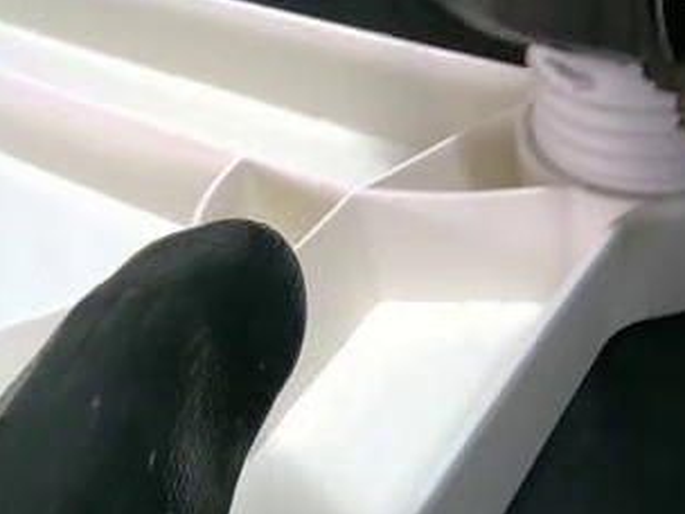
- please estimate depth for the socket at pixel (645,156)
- 0.167 m
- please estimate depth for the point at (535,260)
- 0.188 m
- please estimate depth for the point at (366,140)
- 0.246 m
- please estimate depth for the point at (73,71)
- 0.300 m
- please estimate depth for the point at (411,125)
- 0.235 m
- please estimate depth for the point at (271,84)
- 0.261 m
